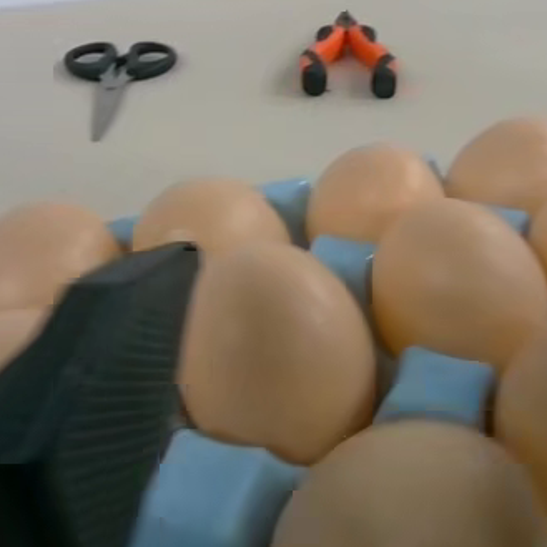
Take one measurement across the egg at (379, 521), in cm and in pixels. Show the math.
Real size ≈ 4.3 cm
Opposite edges: (280, 521), (546, 521)
Apparent size = 546 - 280 = 266 px
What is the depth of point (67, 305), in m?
0.072
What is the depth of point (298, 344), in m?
0.130
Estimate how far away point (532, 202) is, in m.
0.195
